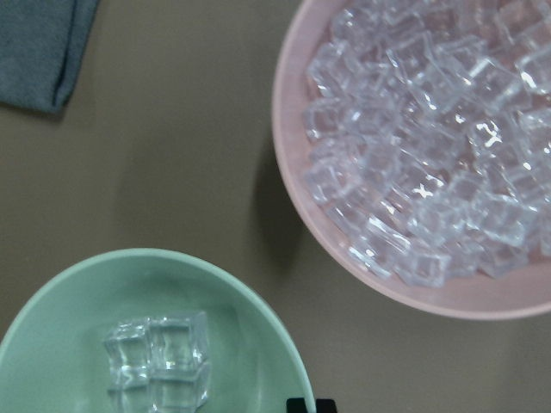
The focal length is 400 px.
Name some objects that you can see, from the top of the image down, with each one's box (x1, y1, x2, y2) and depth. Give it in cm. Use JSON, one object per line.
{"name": "pink bowl", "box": [272, 0, 551, 320], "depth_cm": 19.8}
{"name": "dark gray cloth", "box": [0, 0, 97, 113], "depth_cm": 28.4}
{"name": "clear ice cube", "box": [387, 32, 433, 83], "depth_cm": 23.0}
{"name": "clear ice cube", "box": [307, 41, 361, 97], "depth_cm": 22.9}
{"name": "clear ice cube", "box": [469, 58, 531, 114], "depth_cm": 22.5}
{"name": "clear ice cube", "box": [303, 98, 344, 141], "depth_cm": 23.5}
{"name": "clear ice cube", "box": [304, 157, 360, 204], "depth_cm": 22.4}
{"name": "clear ice cube", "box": [467, 194, 537, 247], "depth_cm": 21.9}
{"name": "clear ice cube", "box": [408, 196, 467, 246], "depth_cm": 22.2}
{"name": "clear ice cube", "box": [349, 217, 410, 279], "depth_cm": 20.9}
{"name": "clear ice cube", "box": [396, 239, 451, 287], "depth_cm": 21.3}
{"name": "clear ice cube", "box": [480, 239, 529, 278], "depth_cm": 21.6}
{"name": "green bowl", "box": [0, 249, 315, 413], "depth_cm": 17.5}
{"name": "clear ice cube", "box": [149, 312, 207, 371], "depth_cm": 18.7}
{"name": "clear ice cube", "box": [104, 321, 150, 388], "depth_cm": 18.4}
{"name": "clear ice cube", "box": [150, 363, 210, 413], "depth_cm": 18.6}

